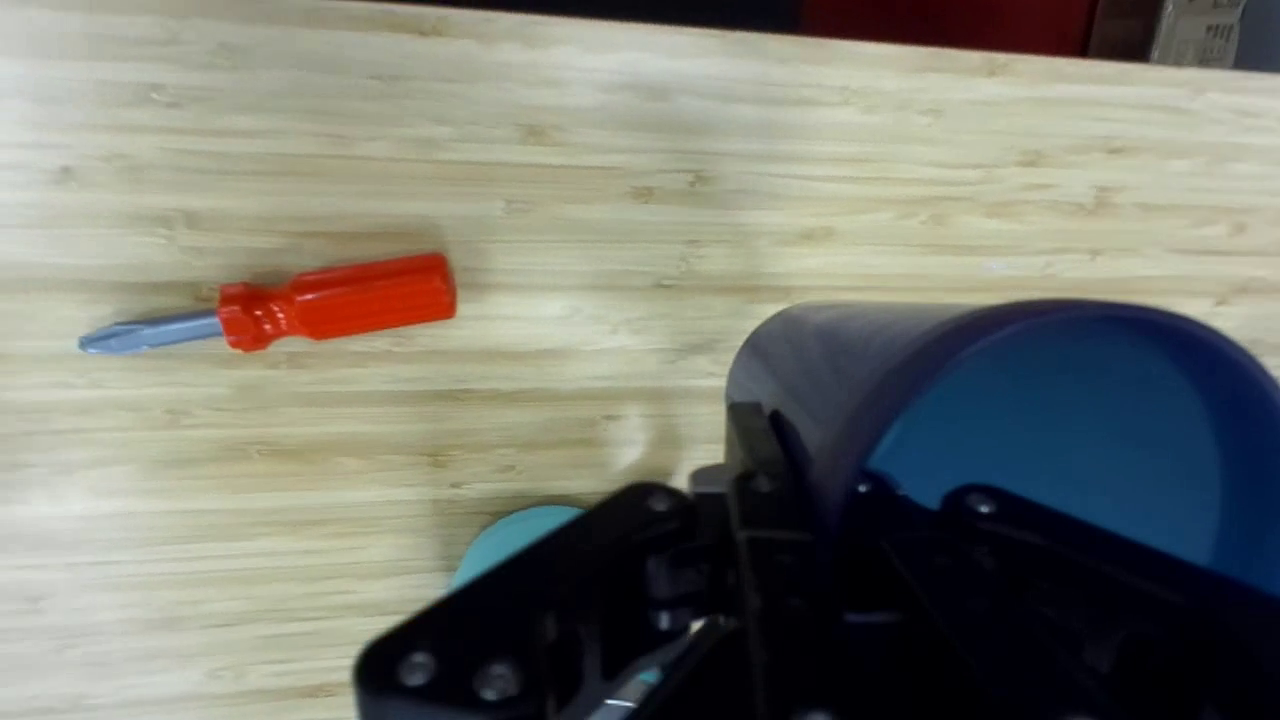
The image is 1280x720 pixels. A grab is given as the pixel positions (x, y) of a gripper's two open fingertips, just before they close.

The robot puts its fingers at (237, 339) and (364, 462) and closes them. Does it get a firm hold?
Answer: No

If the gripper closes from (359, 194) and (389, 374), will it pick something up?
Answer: Yes

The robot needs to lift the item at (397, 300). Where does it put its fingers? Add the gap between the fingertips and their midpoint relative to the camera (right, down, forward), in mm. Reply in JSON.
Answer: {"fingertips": [[248, 255], [290, 364]], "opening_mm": 45, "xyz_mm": [-138, -19, 274]}

